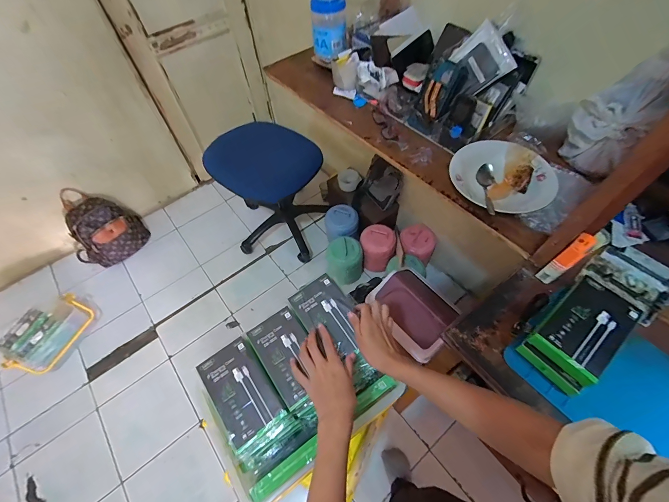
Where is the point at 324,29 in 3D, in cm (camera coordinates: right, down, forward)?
(-2.7, -59.8, 84.2)

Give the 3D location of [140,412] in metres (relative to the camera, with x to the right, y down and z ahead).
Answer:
(-0.734, 0.608, 1.174)

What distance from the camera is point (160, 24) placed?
1.202 metres

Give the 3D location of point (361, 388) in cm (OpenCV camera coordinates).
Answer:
(5.6, 27.8, 62.9)

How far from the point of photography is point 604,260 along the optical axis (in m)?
0.583

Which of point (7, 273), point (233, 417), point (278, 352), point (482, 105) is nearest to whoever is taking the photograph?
point (233, 417)

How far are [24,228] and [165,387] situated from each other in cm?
101.7

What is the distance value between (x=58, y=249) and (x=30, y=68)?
2.784 feet

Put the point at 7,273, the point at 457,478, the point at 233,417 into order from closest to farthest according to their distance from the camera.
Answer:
the point at 233,417 → the point at 457,478 → the point at 7,273

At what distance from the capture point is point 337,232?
1402mm

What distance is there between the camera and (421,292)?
3.185ft

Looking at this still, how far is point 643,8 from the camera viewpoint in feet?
1.776

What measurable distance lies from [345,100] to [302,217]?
0.844 m

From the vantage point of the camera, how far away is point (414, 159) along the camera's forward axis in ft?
2.359

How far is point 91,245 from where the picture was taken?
1405 millimetres

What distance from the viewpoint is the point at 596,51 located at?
0.639 metres

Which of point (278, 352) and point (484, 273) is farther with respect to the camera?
point (484, 273)

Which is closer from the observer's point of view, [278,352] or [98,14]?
[278,352]

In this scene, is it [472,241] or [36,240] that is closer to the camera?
[472,241]

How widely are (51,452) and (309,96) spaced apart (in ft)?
4.892

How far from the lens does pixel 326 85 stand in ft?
2.960

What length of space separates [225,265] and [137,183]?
61.4 cm

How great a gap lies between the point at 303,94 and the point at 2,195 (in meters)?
1.384
